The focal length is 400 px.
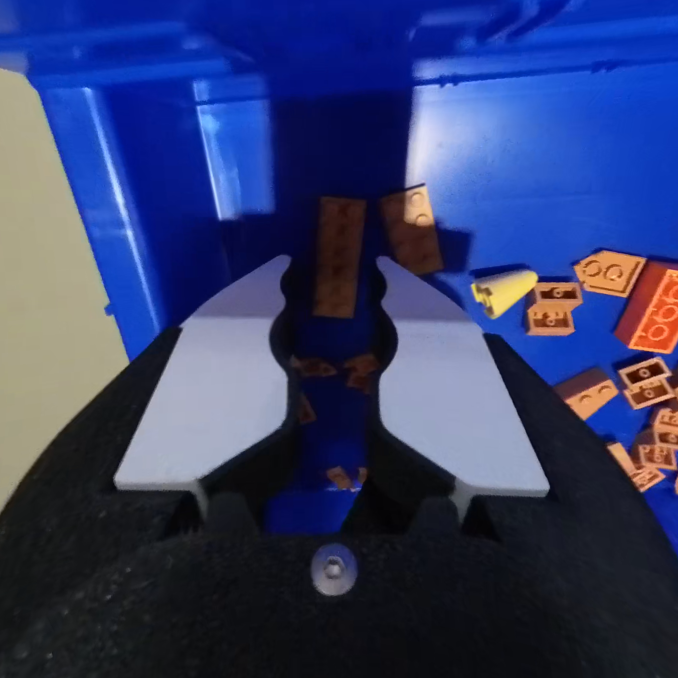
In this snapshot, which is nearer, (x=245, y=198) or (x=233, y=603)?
(x=233, y=603)

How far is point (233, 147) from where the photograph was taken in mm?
134

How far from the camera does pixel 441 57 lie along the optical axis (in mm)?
90

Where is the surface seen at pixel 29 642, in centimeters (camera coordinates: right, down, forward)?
(-3.3, 3.2, 4.8)

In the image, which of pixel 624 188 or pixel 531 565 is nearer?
pixel 531 565

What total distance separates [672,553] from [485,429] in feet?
0.093

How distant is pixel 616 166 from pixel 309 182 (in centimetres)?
10.6

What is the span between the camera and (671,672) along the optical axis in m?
0.051

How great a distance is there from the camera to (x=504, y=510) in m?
0.065

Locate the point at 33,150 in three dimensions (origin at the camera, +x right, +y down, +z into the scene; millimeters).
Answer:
(-112, -70, 139)

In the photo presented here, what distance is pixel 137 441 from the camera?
7.1cm

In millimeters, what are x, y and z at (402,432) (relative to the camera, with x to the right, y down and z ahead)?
(11, 16, 75)

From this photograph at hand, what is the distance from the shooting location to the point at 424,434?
0.075m

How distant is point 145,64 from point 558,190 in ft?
0.434

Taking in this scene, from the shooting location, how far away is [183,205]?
0.403 feet

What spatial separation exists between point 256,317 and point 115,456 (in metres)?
0.042

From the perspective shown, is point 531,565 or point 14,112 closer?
point 531,565

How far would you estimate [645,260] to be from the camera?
145 mm

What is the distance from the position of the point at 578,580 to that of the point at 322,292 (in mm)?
117

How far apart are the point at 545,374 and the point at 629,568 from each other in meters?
0.128

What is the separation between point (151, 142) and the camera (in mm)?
104
